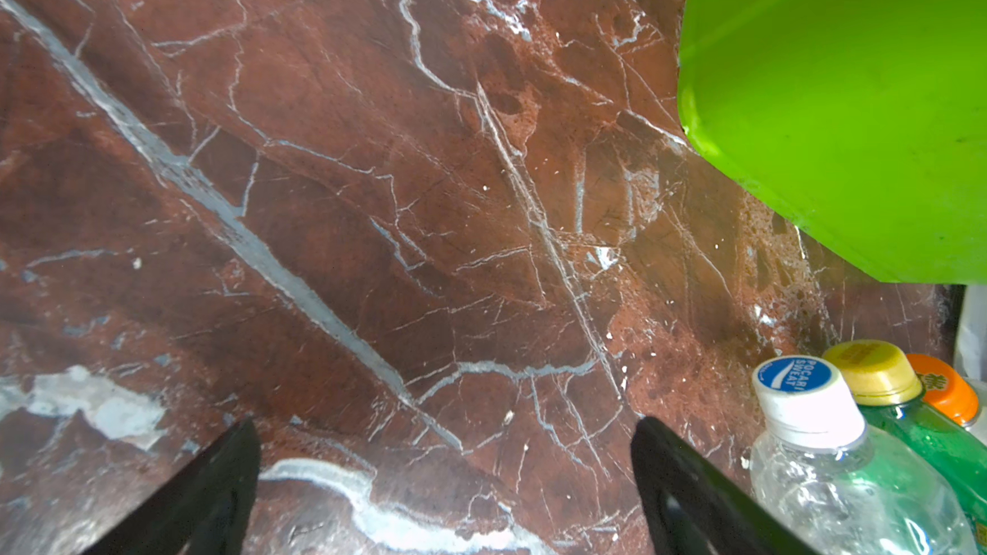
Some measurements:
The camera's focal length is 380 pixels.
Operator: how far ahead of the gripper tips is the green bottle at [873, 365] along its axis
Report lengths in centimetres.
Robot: Roughly 7.0 cm.
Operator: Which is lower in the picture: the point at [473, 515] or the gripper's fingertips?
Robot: The point at [473, 515] is lower in the picture.
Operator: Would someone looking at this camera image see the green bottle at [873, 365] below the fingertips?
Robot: No.
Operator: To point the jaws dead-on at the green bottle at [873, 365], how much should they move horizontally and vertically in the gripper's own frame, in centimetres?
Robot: The gripper should go 20.6 cm right and 4.8 cm down.
